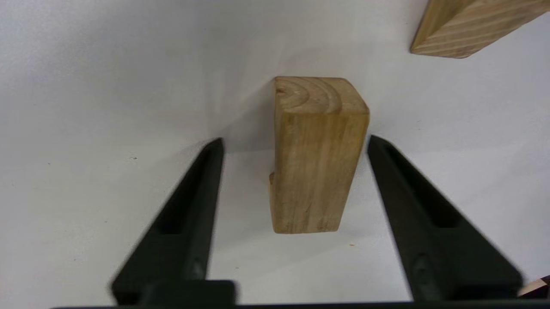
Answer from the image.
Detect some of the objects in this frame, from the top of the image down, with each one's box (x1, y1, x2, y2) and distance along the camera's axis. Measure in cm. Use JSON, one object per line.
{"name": "wooden block", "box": [411, 0, 550, 58], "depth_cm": 9.0}
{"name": "wooden block", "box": [270, 77, 370, 233], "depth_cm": 8.8}

